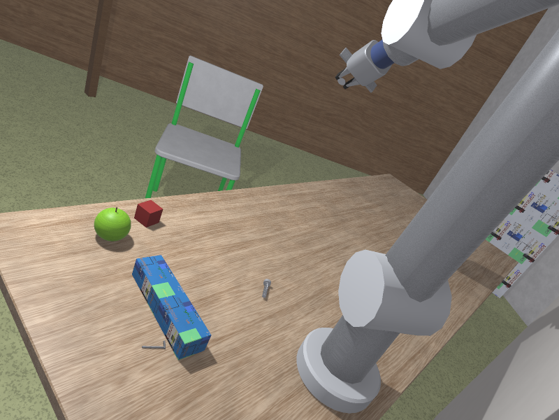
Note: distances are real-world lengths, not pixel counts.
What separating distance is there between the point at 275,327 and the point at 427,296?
28.7 cm

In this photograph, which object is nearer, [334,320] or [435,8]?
[435,8]

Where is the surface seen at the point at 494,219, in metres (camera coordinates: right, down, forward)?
(0.248, 0.011, 0.444)

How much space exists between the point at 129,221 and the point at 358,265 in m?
0.419

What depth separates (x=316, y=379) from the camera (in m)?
0.593

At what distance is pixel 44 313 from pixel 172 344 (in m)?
0.182

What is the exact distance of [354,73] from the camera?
81.1 centimetres

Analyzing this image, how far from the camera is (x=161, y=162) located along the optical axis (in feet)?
7.595

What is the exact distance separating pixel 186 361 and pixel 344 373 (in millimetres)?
242

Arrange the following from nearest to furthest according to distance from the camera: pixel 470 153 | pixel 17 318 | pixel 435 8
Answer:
1. pixel 470 153
2. pixel 17 318
3. pixel 435 8

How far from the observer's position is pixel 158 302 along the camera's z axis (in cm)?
59.7

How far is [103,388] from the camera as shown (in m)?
0.488

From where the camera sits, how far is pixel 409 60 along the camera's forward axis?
71.0cm

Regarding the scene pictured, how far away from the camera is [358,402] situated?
0.588 m

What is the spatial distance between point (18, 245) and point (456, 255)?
654mm

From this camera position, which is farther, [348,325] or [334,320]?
[334,320]

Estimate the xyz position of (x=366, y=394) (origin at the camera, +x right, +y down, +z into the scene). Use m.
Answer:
(0.136, 0.288, 0.603)

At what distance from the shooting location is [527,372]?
3.054 feet

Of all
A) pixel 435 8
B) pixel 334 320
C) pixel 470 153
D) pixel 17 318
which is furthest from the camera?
pixel 334 320

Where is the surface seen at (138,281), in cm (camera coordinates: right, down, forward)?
(-23.7, 12.0, 64.6)

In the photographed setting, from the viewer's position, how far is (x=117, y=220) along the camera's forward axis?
0.683 m

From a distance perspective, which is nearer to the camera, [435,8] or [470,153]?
[470,153]

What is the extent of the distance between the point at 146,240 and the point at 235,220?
0.242 m
